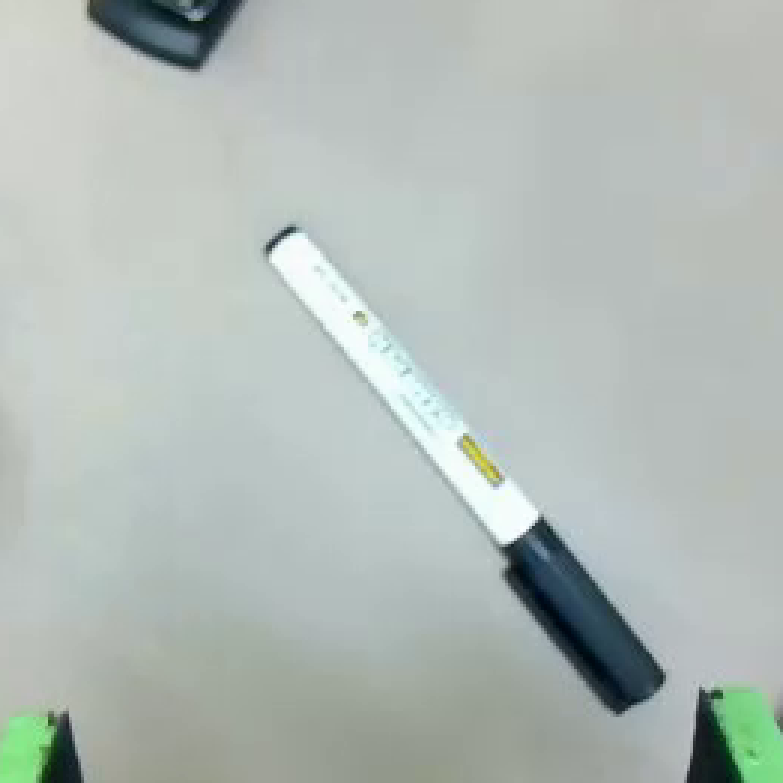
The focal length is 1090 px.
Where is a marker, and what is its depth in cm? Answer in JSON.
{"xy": [554, 587], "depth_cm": 24.6}
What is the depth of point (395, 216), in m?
0.255
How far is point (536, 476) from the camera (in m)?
0.253
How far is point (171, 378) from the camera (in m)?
0.245
